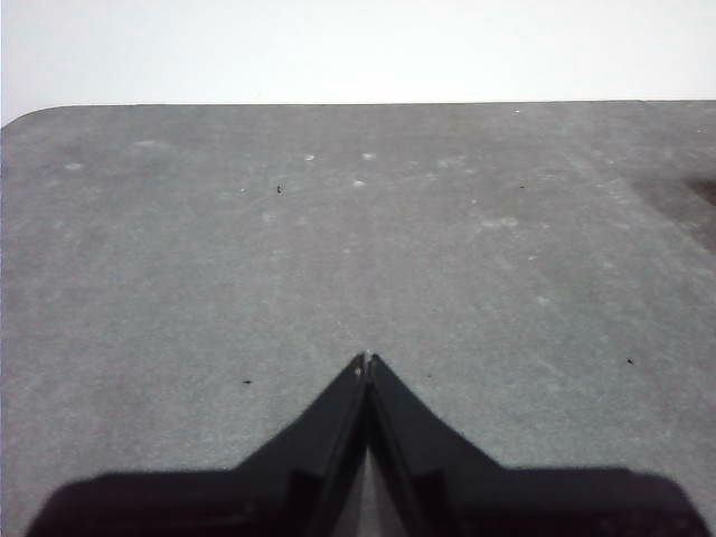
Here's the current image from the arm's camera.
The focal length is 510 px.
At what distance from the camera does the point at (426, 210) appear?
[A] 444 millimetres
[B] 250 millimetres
A
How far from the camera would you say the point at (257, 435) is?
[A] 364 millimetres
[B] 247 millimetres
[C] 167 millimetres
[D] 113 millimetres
B
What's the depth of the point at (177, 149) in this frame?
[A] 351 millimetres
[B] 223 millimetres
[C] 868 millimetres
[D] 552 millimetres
D
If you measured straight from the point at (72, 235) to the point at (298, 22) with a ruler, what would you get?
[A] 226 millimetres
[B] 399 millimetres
B
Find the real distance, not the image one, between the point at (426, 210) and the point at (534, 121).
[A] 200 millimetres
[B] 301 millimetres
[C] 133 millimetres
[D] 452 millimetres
B
